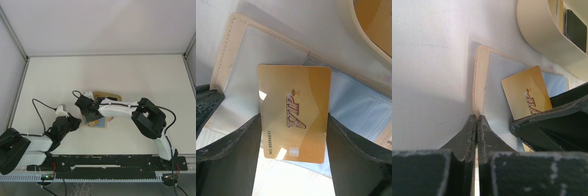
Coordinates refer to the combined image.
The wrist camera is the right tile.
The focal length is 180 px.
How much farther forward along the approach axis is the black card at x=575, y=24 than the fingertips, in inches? About 6.6 in.
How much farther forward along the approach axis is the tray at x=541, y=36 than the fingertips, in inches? About 3.2 in.
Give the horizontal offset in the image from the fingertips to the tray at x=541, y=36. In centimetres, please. 6.7 cm right.
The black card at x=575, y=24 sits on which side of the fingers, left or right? Right.
